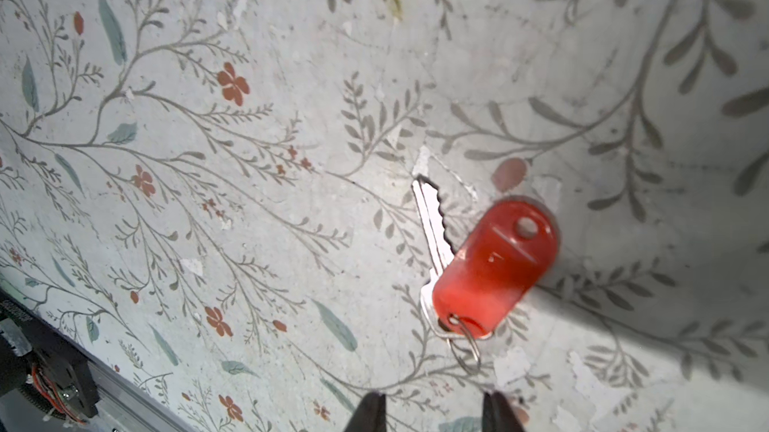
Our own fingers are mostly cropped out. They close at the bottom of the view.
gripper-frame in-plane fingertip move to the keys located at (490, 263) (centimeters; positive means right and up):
1.8, 2.0
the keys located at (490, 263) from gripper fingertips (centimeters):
4.0
